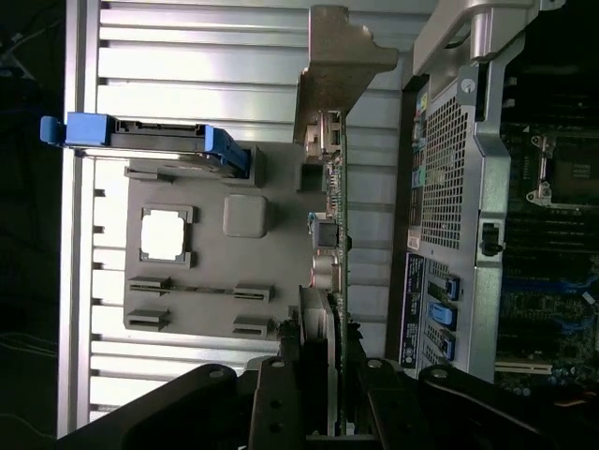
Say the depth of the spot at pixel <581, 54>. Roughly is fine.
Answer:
319 millimetres
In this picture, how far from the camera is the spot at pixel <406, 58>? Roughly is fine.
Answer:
358 millimetres
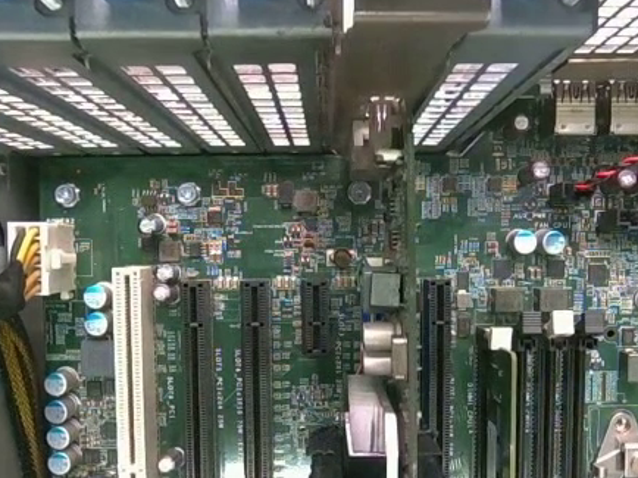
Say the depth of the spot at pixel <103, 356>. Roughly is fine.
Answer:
196 millimetres
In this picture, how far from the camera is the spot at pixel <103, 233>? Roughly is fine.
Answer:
202 millimetres
